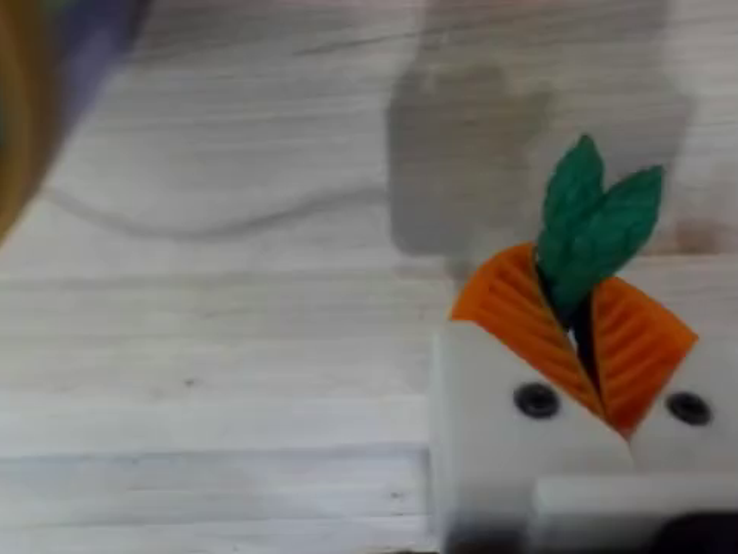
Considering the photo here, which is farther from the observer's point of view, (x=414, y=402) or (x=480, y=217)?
(x=414, y=402)

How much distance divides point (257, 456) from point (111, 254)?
0.141 meters

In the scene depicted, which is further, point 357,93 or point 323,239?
point 323,239

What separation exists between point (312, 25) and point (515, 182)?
9.4 centimetres

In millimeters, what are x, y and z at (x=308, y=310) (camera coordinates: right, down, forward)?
(-28, 15, 261)

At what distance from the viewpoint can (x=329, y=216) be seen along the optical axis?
0.761ft

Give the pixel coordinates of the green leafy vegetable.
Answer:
(595, 230)

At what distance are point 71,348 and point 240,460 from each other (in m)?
0.109

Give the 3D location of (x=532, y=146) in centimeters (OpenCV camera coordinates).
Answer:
(6.2, -4.9, 20.9)

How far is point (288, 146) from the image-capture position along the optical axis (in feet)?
0.707

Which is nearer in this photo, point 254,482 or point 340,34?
point 340,34

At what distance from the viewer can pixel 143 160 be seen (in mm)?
222

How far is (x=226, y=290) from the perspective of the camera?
0.841 feet

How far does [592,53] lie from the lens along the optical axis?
0.187m

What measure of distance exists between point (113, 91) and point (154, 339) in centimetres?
11.8

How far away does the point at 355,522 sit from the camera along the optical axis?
0.356 metres

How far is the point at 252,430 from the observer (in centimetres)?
31.1

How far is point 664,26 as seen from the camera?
0.180 metres
